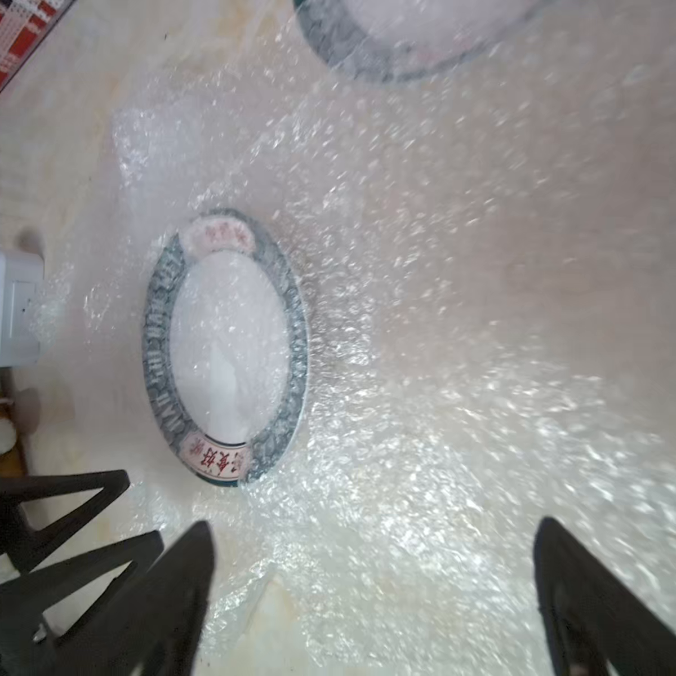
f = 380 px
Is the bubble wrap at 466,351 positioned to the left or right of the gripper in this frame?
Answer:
right
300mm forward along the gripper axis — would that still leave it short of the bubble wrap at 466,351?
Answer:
no
